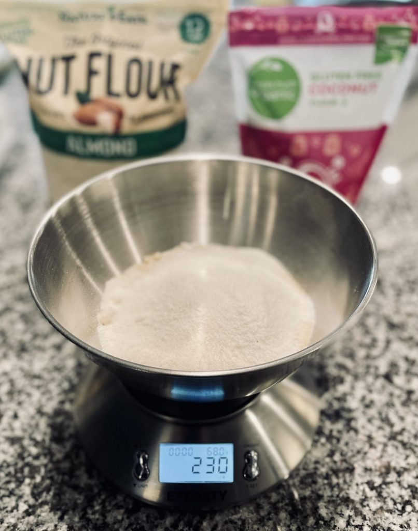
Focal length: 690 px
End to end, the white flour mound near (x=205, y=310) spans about 0.14 m.
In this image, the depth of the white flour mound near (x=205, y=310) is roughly 0.44 m.
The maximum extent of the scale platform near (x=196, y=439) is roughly 0.14 m.
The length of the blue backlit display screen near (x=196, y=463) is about 0.04 m.
